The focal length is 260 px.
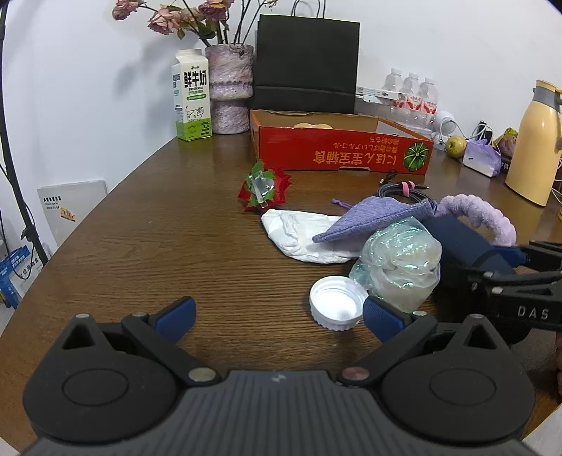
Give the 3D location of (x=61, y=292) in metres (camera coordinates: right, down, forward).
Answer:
(-0.199, 0.054, 0.173)

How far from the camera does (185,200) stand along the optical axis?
322 millimetres

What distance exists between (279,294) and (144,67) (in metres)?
0.802

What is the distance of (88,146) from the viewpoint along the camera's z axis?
2.356ft

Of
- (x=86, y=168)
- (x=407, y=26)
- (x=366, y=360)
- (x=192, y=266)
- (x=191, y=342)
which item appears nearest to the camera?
(x=366, y=360)

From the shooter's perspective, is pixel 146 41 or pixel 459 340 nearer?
pixel 459 340

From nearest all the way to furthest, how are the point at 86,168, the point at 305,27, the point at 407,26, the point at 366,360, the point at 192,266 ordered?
the point at 366,360 → the point at 192,266 → the point at 305,27 → the point at 407,26 → the point at 86,168

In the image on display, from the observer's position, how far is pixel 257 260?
22.8cm

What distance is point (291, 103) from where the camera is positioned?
603 mm

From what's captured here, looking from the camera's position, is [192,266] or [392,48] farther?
[392,48]

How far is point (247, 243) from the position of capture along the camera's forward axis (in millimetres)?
249

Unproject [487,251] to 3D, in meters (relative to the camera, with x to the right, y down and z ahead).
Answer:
(0.168, 0.014, 0.163)

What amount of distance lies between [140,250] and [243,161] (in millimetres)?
276

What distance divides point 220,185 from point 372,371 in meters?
0.338

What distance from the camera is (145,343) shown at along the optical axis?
71 millimetres

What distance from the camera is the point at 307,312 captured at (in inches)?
7.16

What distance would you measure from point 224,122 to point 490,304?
0.660 metres

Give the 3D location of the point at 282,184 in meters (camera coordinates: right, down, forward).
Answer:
(0.004, -0.054, 0.286)

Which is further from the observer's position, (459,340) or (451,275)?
(451,275)

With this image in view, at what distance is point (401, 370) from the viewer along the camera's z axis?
0.187 ft

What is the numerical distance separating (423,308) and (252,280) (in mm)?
142

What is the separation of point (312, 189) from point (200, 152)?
27.4 centimetres

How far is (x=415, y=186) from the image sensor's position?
0.355 metres
